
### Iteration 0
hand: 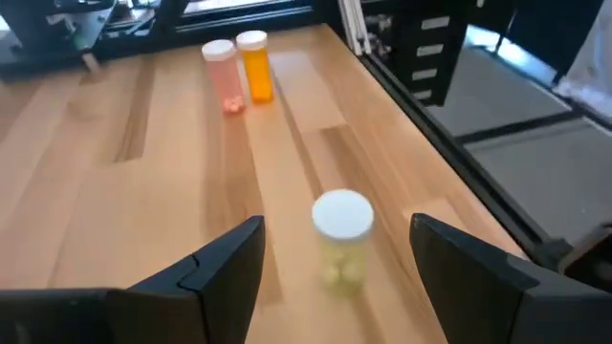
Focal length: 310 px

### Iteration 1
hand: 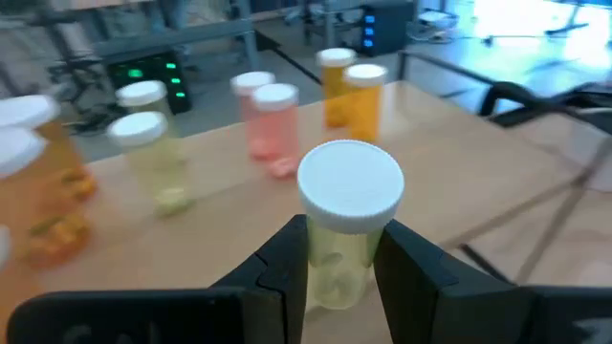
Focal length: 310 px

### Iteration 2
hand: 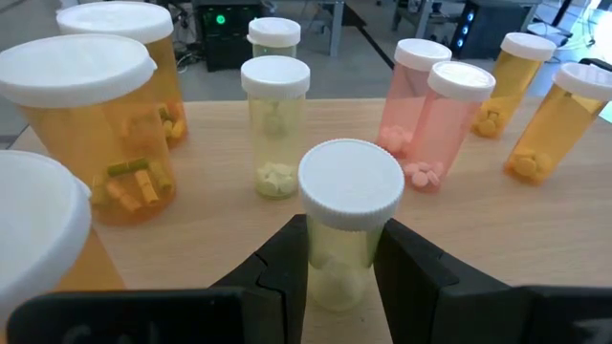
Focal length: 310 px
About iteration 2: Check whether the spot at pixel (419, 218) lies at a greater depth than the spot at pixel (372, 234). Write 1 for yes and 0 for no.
1

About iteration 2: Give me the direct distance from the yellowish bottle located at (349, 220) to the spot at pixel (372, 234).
Straight-line distance, the yellowish bottle located at (349, 220) to the spot at pixel (372, 234): 1.1 centimetres.

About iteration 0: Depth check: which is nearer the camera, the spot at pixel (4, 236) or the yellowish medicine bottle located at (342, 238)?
In the depth comparison of the spot at pixel (4, 236) and the yellowish medicine bottle located at (342, 238), the closer one is the yellowish medicine bottle located at (342, 238).

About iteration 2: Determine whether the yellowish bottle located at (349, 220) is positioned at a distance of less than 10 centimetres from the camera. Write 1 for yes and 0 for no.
1

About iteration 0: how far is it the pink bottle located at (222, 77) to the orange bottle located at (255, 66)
distance from the pink bottle located at (222, 77) to the orange bottle located at (255, 66) is roughly 3.1 centimetres

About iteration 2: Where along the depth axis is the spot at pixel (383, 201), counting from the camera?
The estimated depth of the spot at pixel (383, 201) from the camera is 7.4 centimetres.

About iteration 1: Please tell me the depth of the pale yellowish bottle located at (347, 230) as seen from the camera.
The z-distance from the camera to the pale yellowish bottle located at (347, 230) is 7.6 centimetres.

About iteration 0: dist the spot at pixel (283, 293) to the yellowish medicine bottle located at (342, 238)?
The distance from the spot at pixel (283, 293) to the yellowish medicine bottle located at (342, 238) is 6.4 centimetres.

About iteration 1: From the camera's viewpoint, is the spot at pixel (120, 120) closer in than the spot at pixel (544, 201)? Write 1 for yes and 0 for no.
1

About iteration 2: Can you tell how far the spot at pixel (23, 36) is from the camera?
The spot at pixel (23, 36) is at a depth of 245.9 centimetres.

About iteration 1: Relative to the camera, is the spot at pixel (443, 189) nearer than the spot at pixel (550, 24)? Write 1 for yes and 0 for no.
1

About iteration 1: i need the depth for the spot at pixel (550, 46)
The distance from the camera to the spot at pixel (550, 46) comes out to 322.4 centimetres.

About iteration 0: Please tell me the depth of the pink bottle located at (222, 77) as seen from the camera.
The depth of the pink bottle located at (222, 77) is 27.2 centimetres.

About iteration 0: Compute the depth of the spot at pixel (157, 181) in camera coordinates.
Looking through the camera, the spot at pixel (157, 181) is about 23.5 centimetres away.

